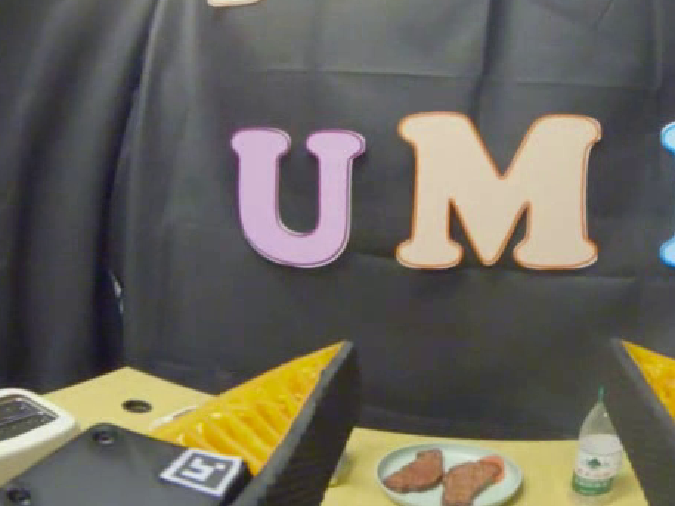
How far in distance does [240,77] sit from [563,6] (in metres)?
0.671

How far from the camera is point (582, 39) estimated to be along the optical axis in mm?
665

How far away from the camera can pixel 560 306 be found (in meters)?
0.762

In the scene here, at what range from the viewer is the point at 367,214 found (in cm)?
88.1

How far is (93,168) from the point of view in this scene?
1049 mm

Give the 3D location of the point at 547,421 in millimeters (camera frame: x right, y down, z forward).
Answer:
(363, 386, 816)

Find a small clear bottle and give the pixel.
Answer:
(597, 455)

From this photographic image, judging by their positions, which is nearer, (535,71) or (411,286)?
(535,71)

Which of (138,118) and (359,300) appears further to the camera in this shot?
(138,118)

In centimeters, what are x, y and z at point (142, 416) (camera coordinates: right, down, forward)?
(-36.7, 34.0, 77.0)

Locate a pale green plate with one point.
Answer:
(448, 497)

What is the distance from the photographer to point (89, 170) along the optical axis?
104.2 centimetres

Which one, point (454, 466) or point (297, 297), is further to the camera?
point (297, 297)

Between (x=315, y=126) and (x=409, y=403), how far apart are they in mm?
639

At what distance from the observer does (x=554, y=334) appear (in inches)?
30.54

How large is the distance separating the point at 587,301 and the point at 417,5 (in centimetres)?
69.1

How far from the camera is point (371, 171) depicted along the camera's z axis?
0.864 meters

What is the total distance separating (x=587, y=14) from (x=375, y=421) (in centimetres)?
98.7

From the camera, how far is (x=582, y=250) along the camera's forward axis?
72.7 cm
